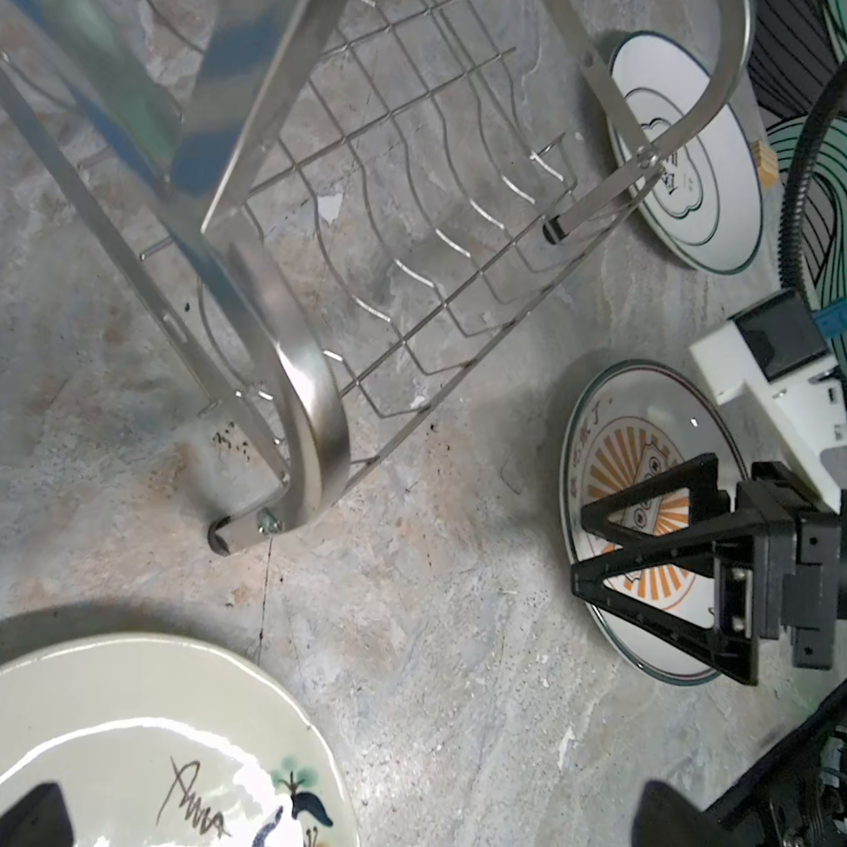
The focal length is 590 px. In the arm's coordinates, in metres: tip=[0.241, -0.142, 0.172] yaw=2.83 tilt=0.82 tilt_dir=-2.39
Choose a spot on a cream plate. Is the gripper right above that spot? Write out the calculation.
Cream plate: at (142, 750)
Where the gripper would land: (161, 697)
Offset right in the picture ≈ -0.005 m
Offset up in the picture ≈ -0.018 m
Picture right, in the arm's axes = (cos(yaw), sin(yaw)) = (cos(2.83), sin(2.83)) = (-0.952, 0.307)
Picture up, in the arm's axes = (-sin(yaw), cos(yaw)) = (-0.307, -0.952)
Move = offset right * picture right + offset up * picture up = -0.005 * (-0.952, 0.307) + (-0.018) * (-0.307, -0.952) = (0.010, 0.016) m
New position = tip + move = (0.241, -0.142) + (0.010, 0.016) = (0.251, -0.126) m
Length of the move = sqrt(0.010^2 + 0.016^2) = 0.019 m
Lined up (within 0.02 m)? 0.019 < 0.02, so yes
